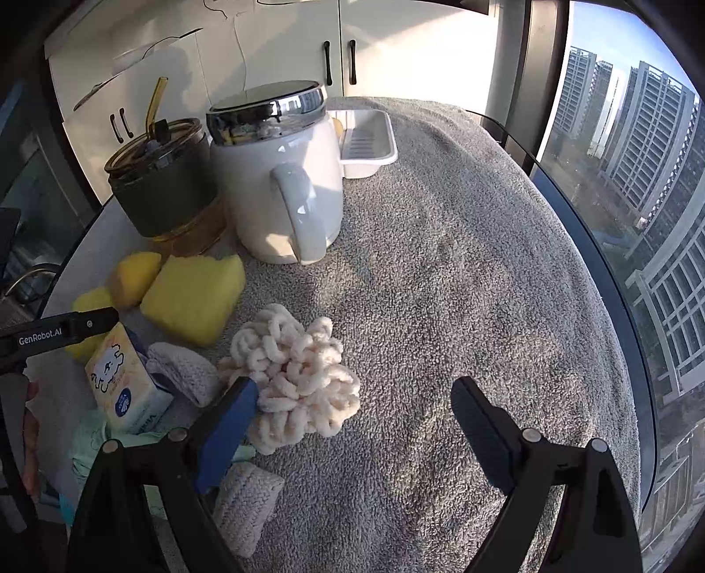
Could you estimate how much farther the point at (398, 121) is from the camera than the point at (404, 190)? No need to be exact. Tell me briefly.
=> 12 centimetres more distance.
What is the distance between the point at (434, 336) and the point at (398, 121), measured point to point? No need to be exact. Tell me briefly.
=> About 38 centimetres, straight-line.
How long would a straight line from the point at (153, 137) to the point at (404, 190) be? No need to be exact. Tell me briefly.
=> Roughly 24 centimetres in a straight line.
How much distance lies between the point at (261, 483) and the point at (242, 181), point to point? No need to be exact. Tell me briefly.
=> Around 16 centimetres, point to point.
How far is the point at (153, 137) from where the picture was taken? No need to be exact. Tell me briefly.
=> The camera is 14 centimetres from the point at (153, 137).
